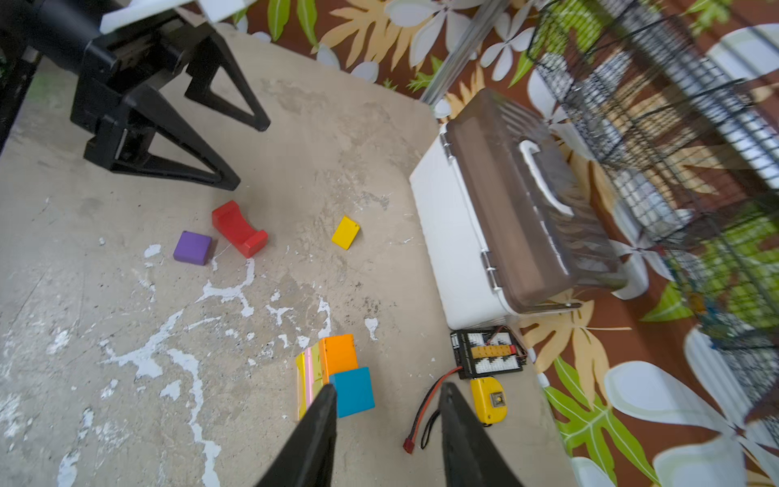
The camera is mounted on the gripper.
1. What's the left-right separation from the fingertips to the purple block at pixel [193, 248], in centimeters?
Maybe 21.9 centimeters left.
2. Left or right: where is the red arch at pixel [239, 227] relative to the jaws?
Left, judging by the image.
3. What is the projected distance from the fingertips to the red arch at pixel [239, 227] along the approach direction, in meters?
Still 0.262 meters.
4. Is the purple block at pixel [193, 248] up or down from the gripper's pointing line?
Go down.
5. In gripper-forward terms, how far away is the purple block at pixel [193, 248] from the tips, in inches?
Close to 8.5 inches.
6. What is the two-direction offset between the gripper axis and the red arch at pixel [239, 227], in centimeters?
Go 18.7 centimeters left and 5.6 centimeters down.
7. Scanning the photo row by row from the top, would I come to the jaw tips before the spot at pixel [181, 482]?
Yes.
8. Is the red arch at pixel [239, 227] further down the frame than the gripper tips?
No.
